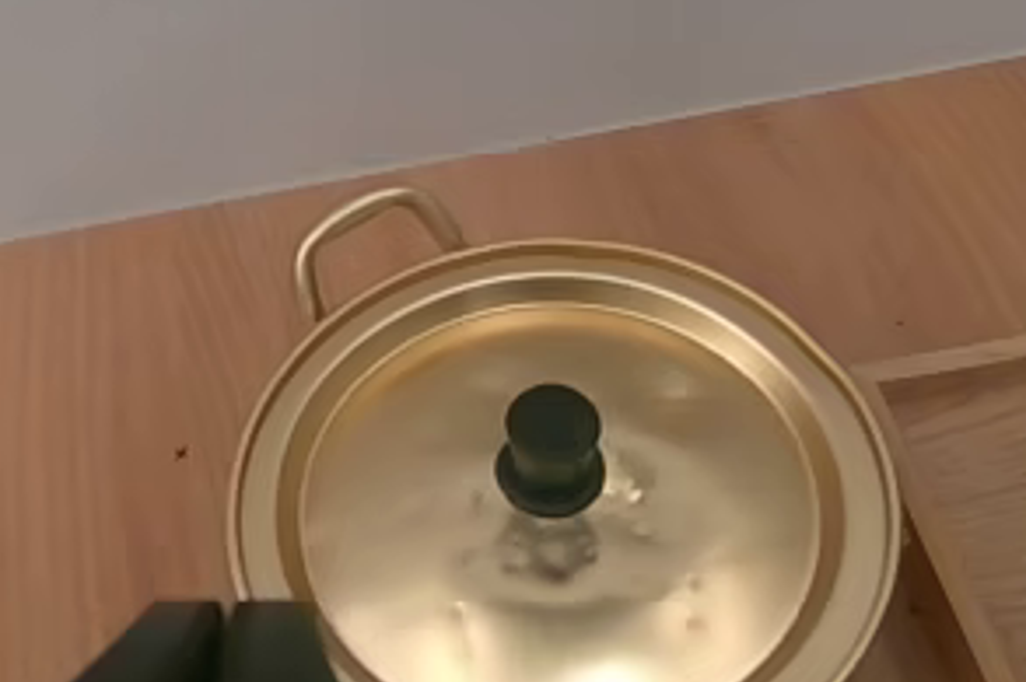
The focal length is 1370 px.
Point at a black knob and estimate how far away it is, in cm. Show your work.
Position in the image: (548, 463)
Opposite edges: (549, 386), (549, 515)
Size in the image = 515 - 386 = 129 px
Actual size ~ 3.4 cm
Distance from the camera = focal length * actual size / size in the image = 1370 * 3.4 / 129 = 36.1 cm
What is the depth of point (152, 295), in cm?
51.2
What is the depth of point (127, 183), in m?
0.53
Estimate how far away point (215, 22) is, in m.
0.47
